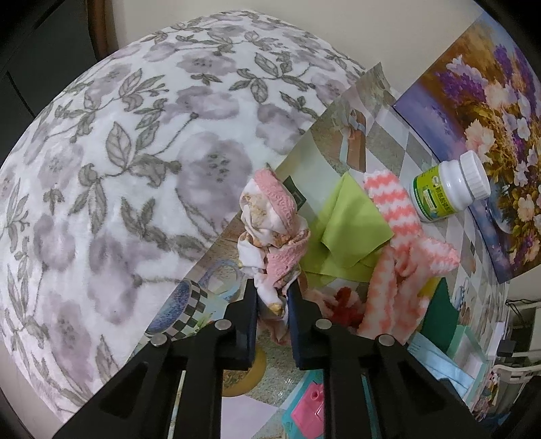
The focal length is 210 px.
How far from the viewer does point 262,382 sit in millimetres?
126

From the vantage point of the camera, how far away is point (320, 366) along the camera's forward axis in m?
0.07

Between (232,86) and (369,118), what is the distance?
0.574 ft

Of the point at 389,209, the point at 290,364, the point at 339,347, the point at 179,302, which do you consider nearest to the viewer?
the point at 339,347

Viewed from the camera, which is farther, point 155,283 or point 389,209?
point 389,209

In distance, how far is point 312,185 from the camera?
0.540 ft

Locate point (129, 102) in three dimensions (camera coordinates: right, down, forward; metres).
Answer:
(-0.143, -0.133, 0.144)

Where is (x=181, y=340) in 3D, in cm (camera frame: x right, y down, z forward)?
(-3.6, 4.5, 7.1)

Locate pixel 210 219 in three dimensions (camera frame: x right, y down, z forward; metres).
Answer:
(-0.042, -0.009, 0.144)

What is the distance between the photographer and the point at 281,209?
109mm

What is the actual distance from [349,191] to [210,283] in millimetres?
127

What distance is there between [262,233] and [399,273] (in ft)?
0.41

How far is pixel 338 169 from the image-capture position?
180mm

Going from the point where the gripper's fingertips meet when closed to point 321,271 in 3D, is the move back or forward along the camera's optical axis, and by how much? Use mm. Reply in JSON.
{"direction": "forward", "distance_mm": 24}

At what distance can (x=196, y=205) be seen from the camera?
0.471 ft

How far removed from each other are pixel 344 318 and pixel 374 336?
2.7cm

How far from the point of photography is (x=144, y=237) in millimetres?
128

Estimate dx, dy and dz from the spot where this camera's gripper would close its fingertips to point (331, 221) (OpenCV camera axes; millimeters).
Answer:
(48, -43, 25)

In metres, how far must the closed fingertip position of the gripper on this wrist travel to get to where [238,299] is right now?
0.02

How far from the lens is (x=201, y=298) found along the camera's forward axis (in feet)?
0.40

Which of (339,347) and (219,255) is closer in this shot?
(339,347)

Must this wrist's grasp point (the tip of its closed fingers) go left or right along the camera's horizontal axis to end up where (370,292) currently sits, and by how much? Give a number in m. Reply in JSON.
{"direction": "right", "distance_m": 0.073}

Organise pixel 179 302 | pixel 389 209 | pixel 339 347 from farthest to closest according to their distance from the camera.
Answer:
pixel 389 209, pixel 179 302, pixel 339 347

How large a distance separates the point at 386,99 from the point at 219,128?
29.6 cm

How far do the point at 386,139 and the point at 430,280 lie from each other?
0.602 feet

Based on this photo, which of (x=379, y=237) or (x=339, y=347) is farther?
(x=379, y=237)

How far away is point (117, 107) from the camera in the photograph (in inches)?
5.50
